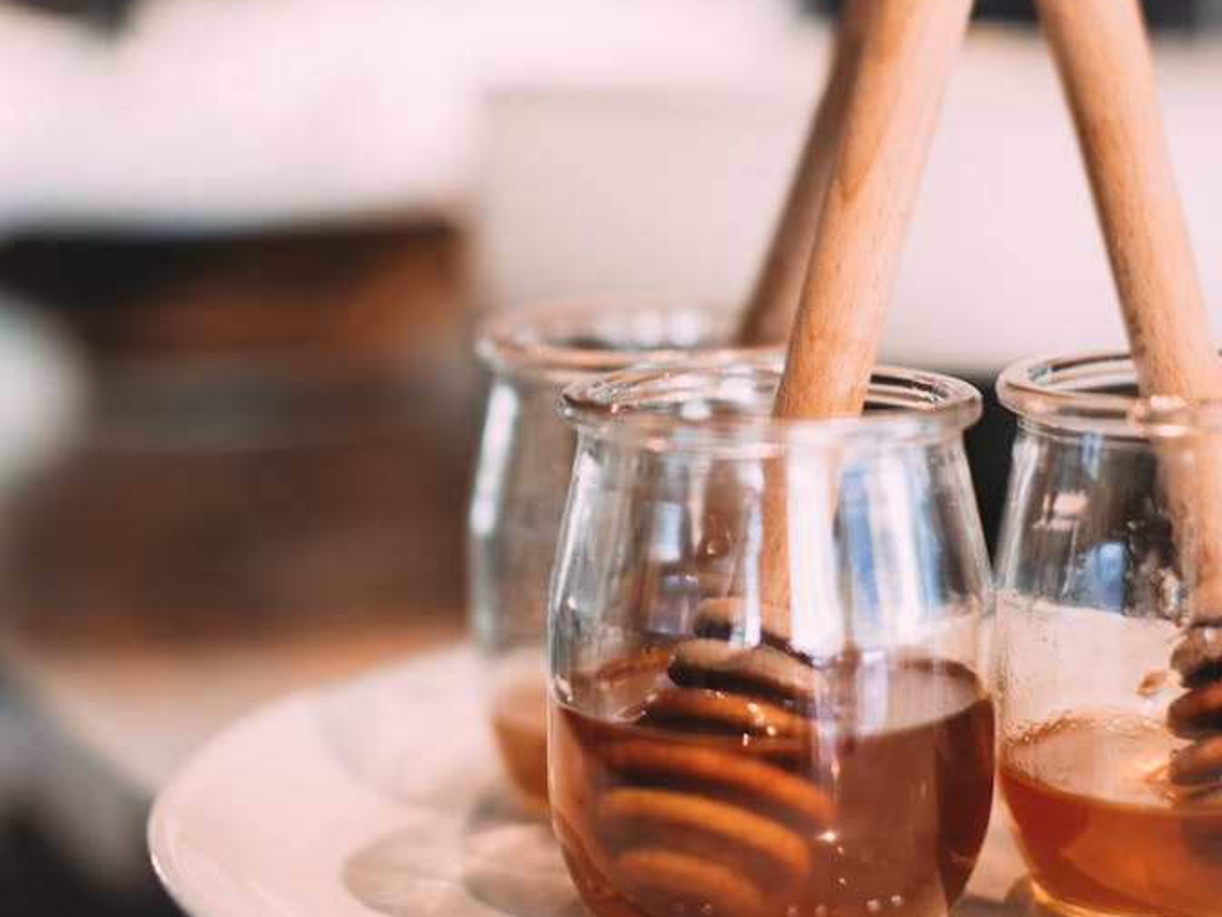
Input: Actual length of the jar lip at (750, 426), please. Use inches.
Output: 2.3 in
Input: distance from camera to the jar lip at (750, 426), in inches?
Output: 18.9 in
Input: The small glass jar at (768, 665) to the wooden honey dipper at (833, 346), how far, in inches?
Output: 1.8 in
